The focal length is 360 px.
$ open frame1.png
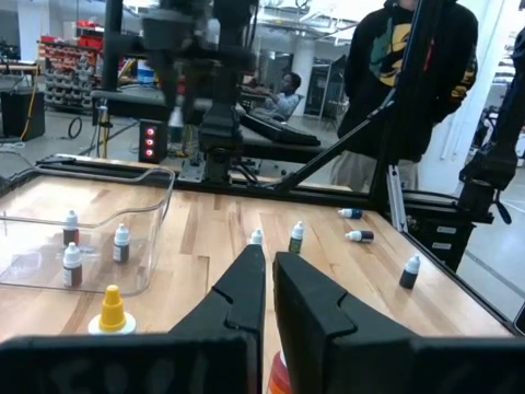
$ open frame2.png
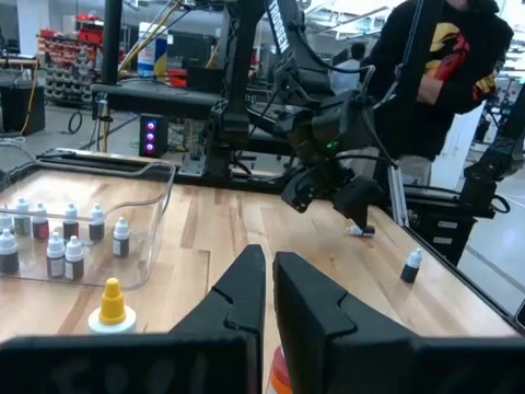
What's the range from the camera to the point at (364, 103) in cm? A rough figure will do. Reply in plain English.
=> Maybe 43 cm.
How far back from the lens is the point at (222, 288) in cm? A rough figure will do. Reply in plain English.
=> Roughly 8 cm.
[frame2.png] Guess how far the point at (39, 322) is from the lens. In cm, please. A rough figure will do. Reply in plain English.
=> 27 cm or so.
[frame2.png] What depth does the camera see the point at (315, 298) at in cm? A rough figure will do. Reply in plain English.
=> Close to 7 cm.
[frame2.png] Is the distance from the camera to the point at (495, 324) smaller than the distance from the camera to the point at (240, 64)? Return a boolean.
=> true
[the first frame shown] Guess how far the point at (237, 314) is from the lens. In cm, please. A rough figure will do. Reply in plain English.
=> 6 cm or so.
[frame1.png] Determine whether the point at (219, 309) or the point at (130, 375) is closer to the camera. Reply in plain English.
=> the point at (130, 375)
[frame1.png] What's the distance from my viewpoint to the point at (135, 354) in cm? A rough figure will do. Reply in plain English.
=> The depth is 3 cm.
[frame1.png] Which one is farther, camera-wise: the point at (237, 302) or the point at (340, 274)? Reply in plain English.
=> The point at (340, 274) is further away.
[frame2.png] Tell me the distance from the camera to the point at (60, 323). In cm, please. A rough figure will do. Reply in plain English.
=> It's about 27 cm away.
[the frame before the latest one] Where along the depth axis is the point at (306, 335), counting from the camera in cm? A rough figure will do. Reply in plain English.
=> The depth is 7 cm.
